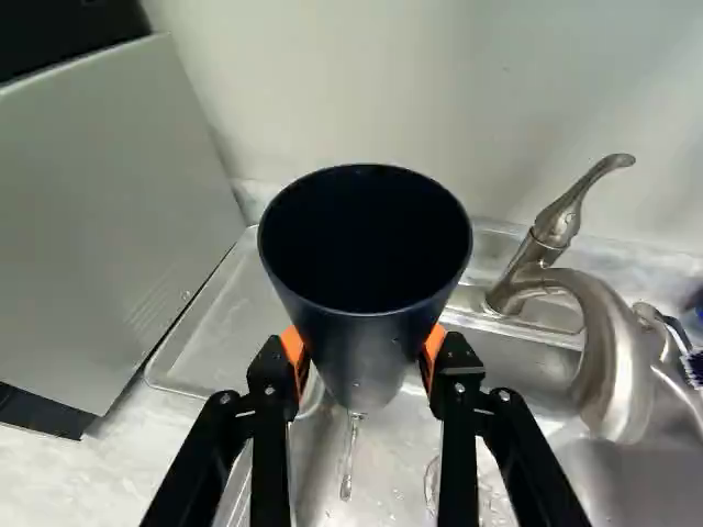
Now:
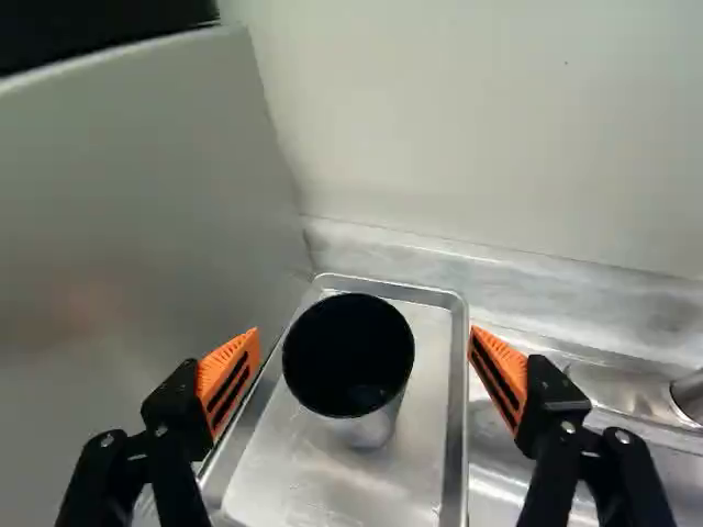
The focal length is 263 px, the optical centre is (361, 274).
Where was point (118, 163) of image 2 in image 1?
[86, 126]
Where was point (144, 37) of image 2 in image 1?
[97, 49]
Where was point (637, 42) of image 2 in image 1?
[424, 54]
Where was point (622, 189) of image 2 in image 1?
[442, 155]
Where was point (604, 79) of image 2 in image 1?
[411, 79]
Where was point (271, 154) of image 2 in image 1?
[194, 124]
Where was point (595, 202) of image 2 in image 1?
[429, 165]
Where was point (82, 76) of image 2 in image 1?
[65, 77]
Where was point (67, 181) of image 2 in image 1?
[59, 136]
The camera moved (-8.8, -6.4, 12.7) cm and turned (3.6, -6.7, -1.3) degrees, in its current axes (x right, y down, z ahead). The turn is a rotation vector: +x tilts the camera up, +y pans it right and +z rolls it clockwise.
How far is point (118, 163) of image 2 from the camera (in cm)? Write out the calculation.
Match in image 1: (86, 126)
Lens distortion: too large to triangulate
Depth by eye ≈ 13.6 cm
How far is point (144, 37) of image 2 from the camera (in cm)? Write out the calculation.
Match in image 1: (97, 49)
Lens distortion: too large to triangulate
Depth by eye ≈ 14.5 cm
